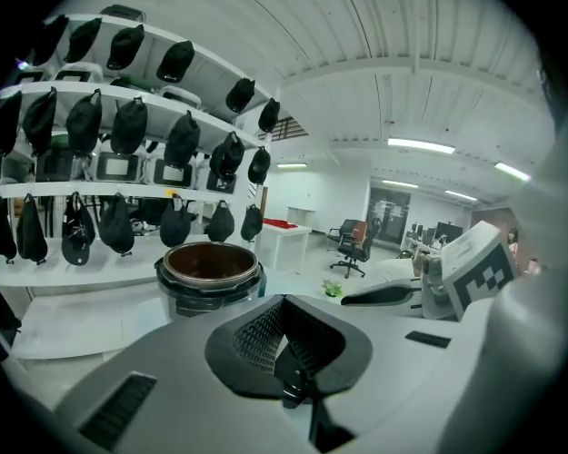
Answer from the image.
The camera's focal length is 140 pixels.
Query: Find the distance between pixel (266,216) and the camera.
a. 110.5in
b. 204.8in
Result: b. 204.8in
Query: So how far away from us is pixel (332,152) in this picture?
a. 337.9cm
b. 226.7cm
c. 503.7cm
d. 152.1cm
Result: a. 337.9cm
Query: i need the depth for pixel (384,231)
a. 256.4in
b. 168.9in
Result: b. 168.9in
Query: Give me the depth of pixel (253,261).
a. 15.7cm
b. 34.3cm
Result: b. 34.3cm
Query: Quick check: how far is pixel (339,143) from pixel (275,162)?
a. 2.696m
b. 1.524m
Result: a. 2.696m
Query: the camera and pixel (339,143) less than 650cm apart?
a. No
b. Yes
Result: b. Yes
